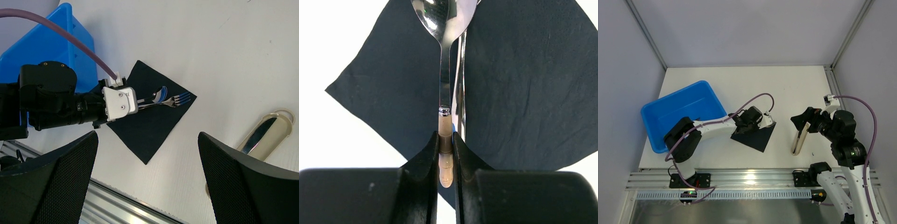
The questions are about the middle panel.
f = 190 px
> Distance of the spot at 494,15 from the lens?
A: 0.135 meters
B: 0.218 meters
A: 0.135 meters
> Is the spot at 463,155 less than 0.061 meters out from the lens?
A: Yes
B: No
B: No
> How much distance separates the camera from the spoon @ 444,69?
A: 0.179 meters
B: 0.125 meters
B: 0.125 meters
> Estimate the camera's range to the spot at 480,141.
A: 0.659 meters
B: 0.340 meters
C: 0.175 meters
C: 0.175 meters
